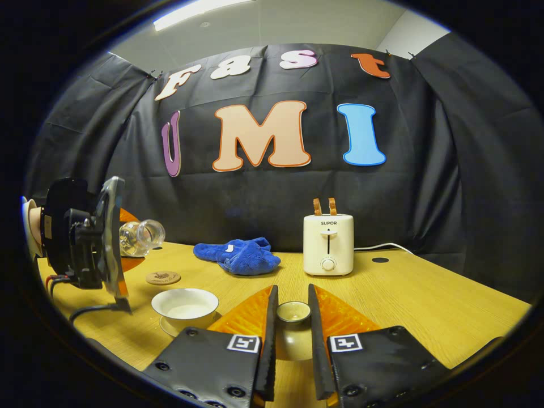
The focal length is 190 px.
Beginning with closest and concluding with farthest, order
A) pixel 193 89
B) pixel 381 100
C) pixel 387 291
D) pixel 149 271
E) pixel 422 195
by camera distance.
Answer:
pixel 387 291, pixel 149 271, pixel 422 195, pixel 381 100, pixel 193 89

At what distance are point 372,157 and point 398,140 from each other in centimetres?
15.3

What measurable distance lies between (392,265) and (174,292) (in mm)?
541

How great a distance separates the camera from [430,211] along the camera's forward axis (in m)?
0.498

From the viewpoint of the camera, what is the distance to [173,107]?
796mm

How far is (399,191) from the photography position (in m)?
0.556

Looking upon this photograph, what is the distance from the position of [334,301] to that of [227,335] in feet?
0.257

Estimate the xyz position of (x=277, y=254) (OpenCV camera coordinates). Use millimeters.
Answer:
(20, 225, 689)

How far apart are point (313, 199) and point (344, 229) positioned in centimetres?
28.3

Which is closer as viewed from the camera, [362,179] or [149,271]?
[149,271]

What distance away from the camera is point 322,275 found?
418mm

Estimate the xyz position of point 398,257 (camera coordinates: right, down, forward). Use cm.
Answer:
(42.0, 20.7, 48.3)

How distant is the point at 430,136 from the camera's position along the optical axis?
486 mm

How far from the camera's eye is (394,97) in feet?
1.814

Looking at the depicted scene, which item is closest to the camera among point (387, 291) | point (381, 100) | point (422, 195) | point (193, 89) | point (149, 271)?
point (387, 291)

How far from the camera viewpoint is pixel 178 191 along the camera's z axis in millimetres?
786

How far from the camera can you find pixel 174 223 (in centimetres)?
81.0

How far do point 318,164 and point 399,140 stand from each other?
14.06 inches

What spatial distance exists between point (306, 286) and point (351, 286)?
0.335ft

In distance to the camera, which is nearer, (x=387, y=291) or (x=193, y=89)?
(x=387, y=291)

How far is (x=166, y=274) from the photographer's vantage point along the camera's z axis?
0.397 metres

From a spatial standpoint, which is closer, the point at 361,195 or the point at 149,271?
the point at 149,271

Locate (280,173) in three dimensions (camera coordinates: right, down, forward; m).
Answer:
(0.032, -0.132, 0.692)
